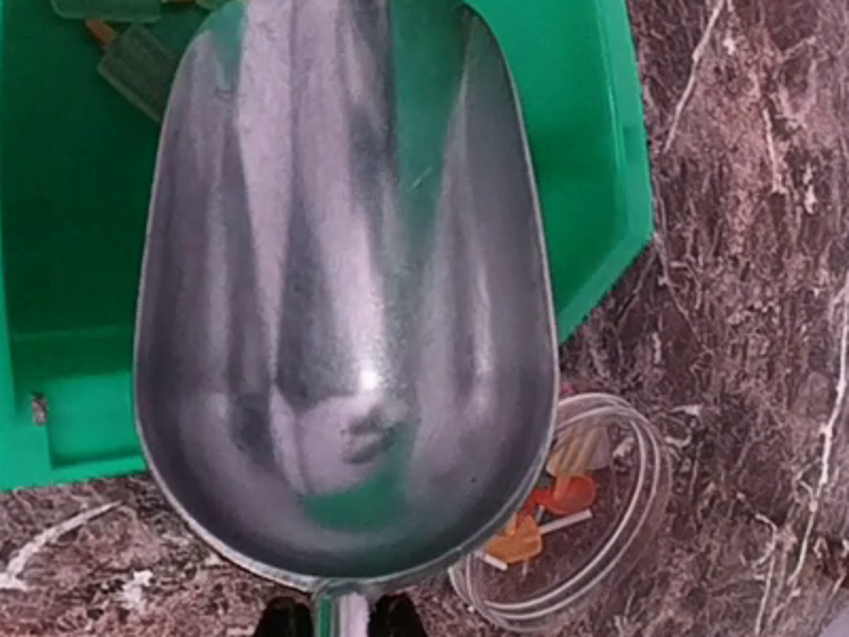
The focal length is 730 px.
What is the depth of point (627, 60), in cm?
12.4
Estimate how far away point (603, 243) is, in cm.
12.8
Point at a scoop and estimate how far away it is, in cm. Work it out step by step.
Location: (347, 374)
Edge pixels: (136, 358), (555, 358)
Apparent size = 555 − 136 = 419 px
Real size ≈ 6.0 cm
Depth = focal length × real size ÷ apparent size = 730 × 6.0 ÷ 419 = 10.5 cm
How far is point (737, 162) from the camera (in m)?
0.293
